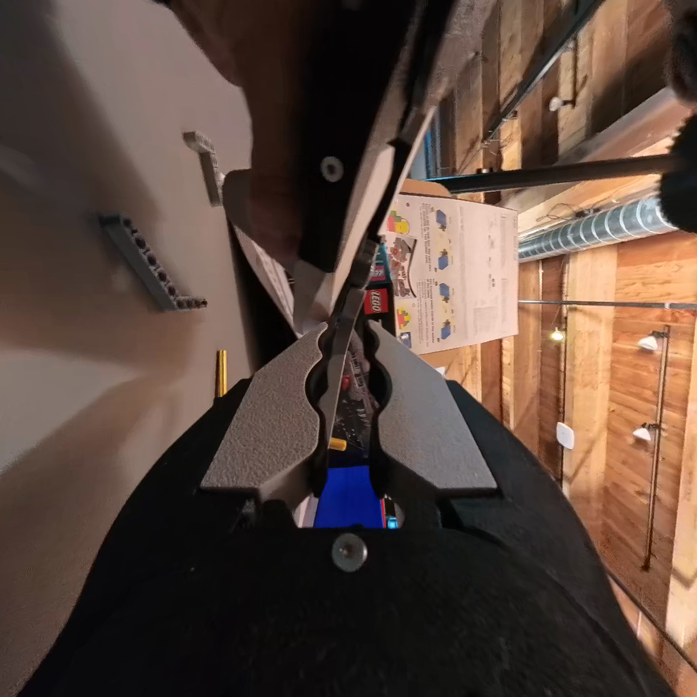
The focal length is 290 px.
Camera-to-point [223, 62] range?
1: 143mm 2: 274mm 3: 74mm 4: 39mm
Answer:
3: 74mm
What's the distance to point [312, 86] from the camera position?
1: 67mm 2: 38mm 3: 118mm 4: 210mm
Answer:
1: 67mm
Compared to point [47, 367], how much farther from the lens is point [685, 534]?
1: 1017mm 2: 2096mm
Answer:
2: 2096mm
